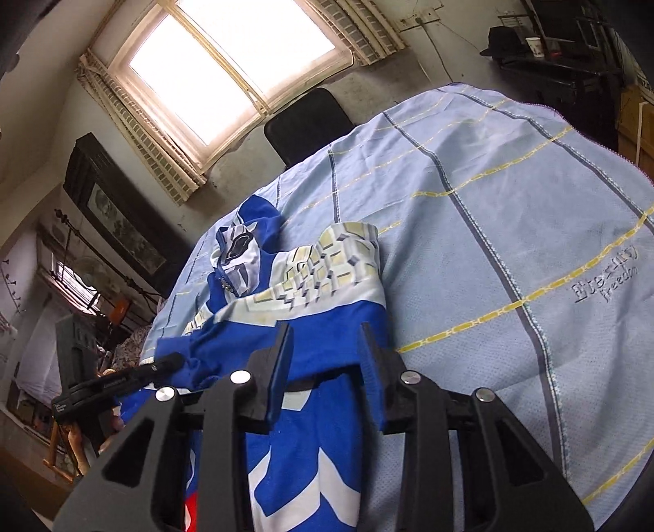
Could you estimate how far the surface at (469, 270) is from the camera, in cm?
approximately 17.9 cm
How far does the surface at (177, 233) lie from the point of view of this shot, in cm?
approximately 168.7 cm
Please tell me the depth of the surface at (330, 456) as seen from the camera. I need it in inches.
approximately 5.2 in
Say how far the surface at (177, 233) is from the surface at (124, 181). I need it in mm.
approximately 608 mm
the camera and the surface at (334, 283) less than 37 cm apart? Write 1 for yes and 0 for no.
1
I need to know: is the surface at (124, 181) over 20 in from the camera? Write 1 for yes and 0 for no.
1
